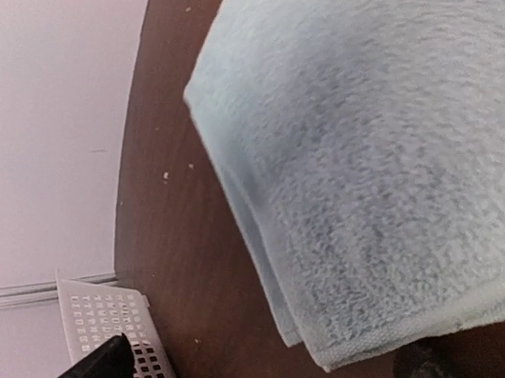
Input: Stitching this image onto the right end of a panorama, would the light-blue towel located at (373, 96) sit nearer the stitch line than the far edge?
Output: no
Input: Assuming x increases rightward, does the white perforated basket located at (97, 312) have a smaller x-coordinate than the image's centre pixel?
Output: yes
